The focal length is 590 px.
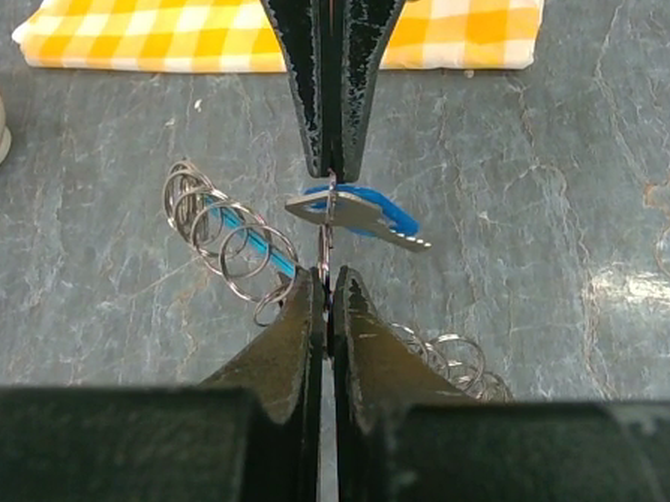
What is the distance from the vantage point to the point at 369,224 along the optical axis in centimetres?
14.8

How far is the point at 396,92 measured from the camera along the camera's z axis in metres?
0.38

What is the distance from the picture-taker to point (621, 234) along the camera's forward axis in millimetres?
310

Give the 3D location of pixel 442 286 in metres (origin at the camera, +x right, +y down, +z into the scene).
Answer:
(0.061, 0.020, 0.335)

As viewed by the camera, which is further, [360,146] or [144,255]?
[144,255]

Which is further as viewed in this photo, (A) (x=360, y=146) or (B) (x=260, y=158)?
(B) (x=260, y=158)

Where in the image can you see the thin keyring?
(323, 246)

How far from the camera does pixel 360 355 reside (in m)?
0.09

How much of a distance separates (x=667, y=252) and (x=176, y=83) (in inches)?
14.06

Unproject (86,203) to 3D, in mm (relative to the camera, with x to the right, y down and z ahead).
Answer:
(-190, -37, 447)

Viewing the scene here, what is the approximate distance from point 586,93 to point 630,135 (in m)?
0.04

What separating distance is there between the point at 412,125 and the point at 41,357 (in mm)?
304

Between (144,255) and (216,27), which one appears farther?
(216,27)

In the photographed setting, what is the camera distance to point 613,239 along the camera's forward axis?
0.31m

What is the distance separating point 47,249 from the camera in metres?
0.45

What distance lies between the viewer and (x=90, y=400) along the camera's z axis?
0.113ft

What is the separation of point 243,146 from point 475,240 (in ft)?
0.58

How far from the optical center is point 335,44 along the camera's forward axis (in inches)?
4.22
